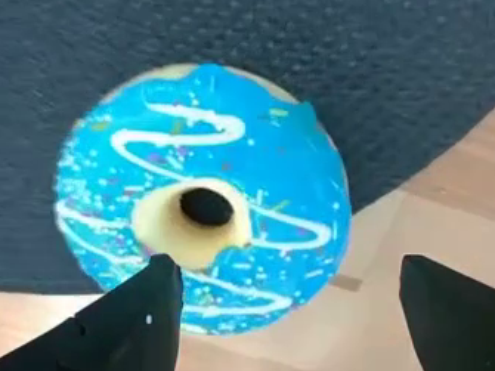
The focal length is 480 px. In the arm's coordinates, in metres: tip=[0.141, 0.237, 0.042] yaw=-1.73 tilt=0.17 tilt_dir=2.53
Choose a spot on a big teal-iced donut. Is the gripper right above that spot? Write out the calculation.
Big teal-iced donut: at (201, 218)
Spot straight below the gripper: (292, 232)
Gap right in the image ~ -0.026 m
Gap up in the image ~ -0.005 m (measured in the arm's xy plane; from this camera angle, the point appears above the landing spot)
Image right, in the arm's axes = (cos(yaw), sin(yaw)) = (cos(-1.73), sin(-1.73)) = (-0.159, -0.987)
Image up, in the arm's axes = (-sin(yaw), cos(yaw)) = (0.987, -0.159)
Move = gap right * image right + gap up * image up = -0.026 * (-0.159, -0.987) + (-0.005) * (0.987, -0.159) = (-0.001, 0.026) m
New position = tip + move = (0.141, 0.237) + (-0.001, 0.026) = (0.140, 0.263) m
Length of the move = sqrt((-0.001)**2 + 0.026**2) = 0.026 m
Lined up (within 0.02 m)? 0.026 >= 0.02, so no
